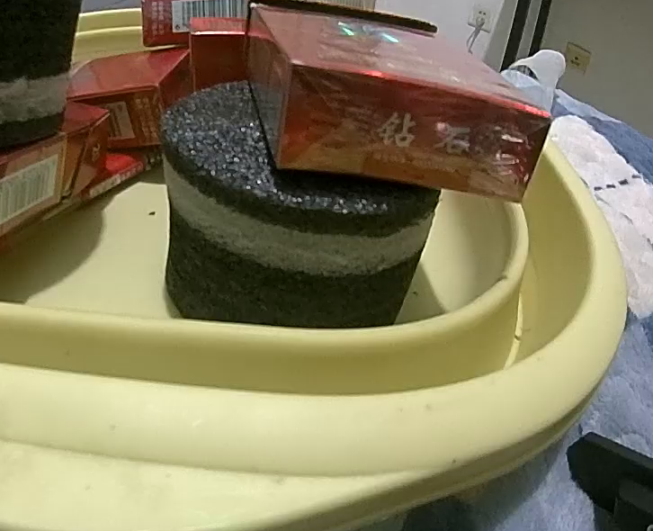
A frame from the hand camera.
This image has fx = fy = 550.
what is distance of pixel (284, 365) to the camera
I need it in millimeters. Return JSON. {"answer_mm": 96}
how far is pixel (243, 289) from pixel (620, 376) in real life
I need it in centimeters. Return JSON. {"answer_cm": 12.0}
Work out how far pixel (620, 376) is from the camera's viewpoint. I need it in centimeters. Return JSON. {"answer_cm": 15.5}
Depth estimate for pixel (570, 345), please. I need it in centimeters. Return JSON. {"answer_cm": 10.3}
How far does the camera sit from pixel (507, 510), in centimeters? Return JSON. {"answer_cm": 12.0}
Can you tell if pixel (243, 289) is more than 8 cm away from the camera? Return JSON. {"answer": true}
